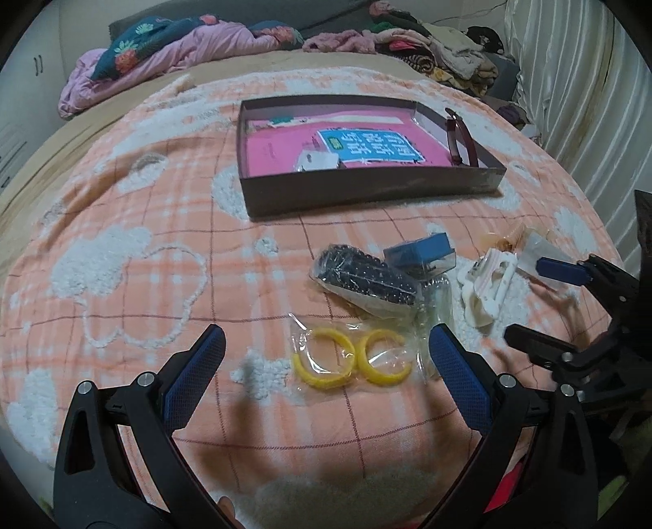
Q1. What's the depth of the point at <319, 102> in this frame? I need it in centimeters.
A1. Its depth is about 33.6 cm.

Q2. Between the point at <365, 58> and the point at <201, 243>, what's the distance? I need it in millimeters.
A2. I get 1261 mm.

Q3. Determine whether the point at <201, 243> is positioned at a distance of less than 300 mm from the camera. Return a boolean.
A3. True

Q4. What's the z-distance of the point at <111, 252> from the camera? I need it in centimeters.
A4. Approximately 16.7 cm.

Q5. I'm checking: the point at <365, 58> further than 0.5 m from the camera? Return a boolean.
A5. True

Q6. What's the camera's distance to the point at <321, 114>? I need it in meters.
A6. Looks like 0.348 m.

